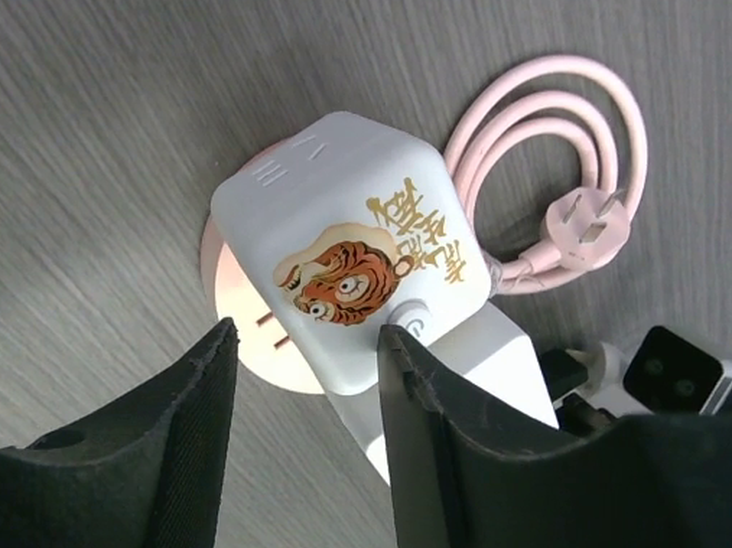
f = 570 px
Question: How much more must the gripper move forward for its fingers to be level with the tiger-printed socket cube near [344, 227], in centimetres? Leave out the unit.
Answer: 1.3

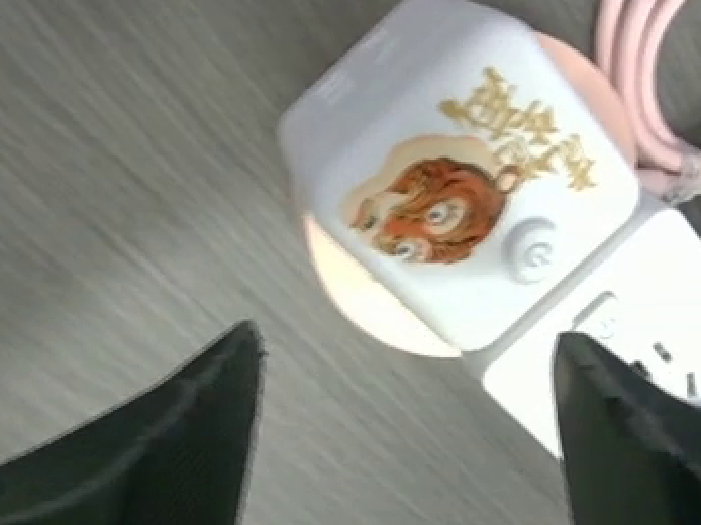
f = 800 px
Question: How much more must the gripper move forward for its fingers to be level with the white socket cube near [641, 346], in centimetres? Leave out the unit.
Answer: 2.0

